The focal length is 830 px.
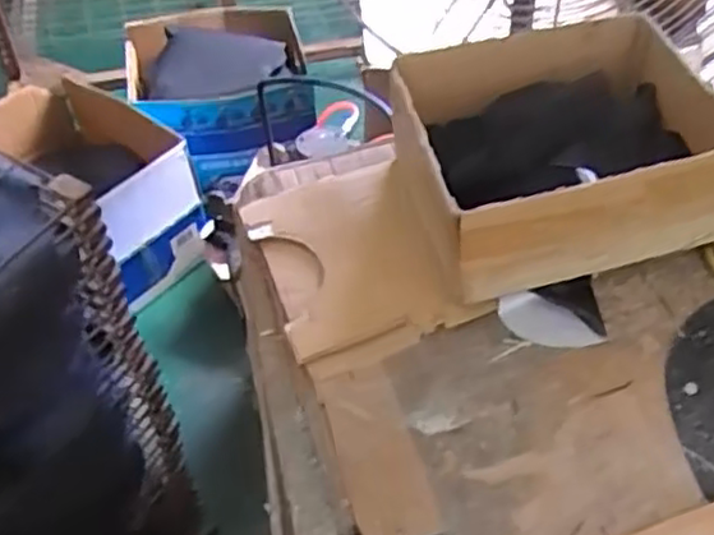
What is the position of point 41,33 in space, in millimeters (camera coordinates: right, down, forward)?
(-991, -739, 2691)

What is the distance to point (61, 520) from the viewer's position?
1.09 m

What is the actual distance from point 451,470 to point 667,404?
0.733 ft

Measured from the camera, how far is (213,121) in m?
2.00

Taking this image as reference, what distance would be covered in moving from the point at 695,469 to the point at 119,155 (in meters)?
1.78

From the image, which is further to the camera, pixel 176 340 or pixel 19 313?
pixel 176 340

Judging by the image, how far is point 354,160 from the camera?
3.616ft

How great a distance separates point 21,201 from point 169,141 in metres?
1.07

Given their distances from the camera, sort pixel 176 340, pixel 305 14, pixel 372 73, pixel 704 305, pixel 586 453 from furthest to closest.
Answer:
pixel 305 14 → pixel 176 340 → pixel 372 73 → pixel 704 305 → pixel 586 453

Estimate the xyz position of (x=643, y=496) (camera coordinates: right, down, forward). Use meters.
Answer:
(0.262, 0.210, 0.745)

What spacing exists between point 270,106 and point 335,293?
1231mm

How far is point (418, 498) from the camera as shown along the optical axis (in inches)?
31.27

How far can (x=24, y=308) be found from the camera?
2.759 feet

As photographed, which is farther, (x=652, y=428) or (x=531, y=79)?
(x=531, y=79)

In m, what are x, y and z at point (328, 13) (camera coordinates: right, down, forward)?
(-0.086, -0.797, 2.596)

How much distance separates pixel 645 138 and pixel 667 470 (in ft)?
1.30

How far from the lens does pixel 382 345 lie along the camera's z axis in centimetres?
87.4

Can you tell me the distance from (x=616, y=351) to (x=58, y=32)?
2334 millimetres

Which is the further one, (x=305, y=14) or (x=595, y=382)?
(x=305, y=14)

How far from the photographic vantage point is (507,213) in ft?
2.57

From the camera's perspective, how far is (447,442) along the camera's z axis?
80.0 centimetres

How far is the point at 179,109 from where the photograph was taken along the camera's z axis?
195.8 centimetres

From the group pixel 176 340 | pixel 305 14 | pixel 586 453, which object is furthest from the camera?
pixel 305 14
